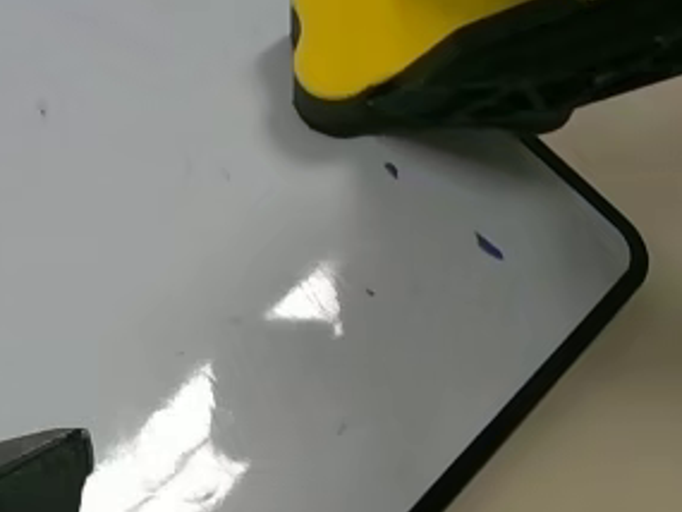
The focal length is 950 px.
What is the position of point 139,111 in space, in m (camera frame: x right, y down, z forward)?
(-0.043, -0.031, 0.209)

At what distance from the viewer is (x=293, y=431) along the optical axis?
7.13 inches

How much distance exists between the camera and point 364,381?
0.19 metres

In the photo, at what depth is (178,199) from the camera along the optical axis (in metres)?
0.20

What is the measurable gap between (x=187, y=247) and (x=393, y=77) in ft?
0.21

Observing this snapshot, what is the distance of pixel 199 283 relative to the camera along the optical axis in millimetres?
191

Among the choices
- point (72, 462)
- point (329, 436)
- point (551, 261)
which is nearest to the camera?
point (72, 462)

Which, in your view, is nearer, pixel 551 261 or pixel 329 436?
pixel 329 436

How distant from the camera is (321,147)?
22.3cm

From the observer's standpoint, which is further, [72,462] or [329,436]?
[329,436]

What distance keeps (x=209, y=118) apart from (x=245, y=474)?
8.4 cm

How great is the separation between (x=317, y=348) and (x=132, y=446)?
4.5 centimetres

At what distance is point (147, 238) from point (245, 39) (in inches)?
2.55

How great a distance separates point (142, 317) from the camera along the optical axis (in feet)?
0.60

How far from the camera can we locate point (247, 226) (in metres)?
0.20

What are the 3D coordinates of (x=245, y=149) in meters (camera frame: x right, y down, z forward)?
(-0.021, -0.023, 0.215)

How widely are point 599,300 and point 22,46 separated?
5.72 inches

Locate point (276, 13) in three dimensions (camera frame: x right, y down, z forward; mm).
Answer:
(-16, -59, 242)

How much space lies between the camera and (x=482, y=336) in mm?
213

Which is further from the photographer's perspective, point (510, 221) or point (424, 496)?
point (510, 221)

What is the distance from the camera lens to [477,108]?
216 mm

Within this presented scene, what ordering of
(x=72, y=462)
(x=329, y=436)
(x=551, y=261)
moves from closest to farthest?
(x=72, y=462) → (x=329, y=436) → (x=551, y=261)

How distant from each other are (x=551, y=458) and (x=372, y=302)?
0.172 feet
